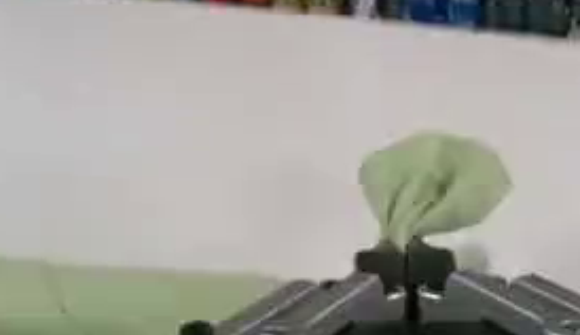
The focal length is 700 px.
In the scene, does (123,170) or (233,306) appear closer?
(233,306)

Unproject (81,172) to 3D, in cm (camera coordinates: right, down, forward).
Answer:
(-11.3, 0.2, 40.6)

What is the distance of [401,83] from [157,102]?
0.162 metres

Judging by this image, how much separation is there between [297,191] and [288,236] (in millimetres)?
36

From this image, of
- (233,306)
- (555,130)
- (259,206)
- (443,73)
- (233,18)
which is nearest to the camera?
(233,306)

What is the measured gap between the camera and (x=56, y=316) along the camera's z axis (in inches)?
12.33

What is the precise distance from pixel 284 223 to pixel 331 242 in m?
0.028

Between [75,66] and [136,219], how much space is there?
18.1cm

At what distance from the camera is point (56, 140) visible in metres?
0.433

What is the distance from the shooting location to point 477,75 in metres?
0.488

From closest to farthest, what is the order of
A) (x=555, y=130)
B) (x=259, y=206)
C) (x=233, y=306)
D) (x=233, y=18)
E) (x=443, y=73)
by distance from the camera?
(x=233, y=306) → (x=259, y=206) → (x=555, y=130) → (x=443, y=73) → (x=233, y=18)

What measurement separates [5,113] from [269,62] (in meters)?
0.173

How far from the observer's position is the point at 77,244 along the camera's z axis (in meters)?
0.358

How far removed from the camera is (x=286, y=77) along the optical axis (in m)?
0.490

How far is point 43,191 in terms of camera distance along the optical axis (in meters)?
0.394

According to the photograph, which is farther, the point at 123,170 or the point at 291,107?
the point at 291,107

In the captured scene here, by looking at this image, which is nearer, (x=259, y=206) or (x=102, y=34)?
(x=259, y=206)

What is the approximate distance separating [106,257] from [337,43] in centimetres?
25.9

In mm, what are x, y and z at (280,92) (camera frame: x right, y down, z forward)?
(-5, -51, 474)

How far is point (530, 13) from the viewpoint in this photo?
1.223m

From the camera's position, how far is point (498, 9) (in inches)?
48.51

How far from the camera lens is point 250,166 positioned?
406 millimetres

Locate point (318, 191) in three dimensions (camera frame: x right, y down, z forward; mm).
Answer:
(17, 13, 385)
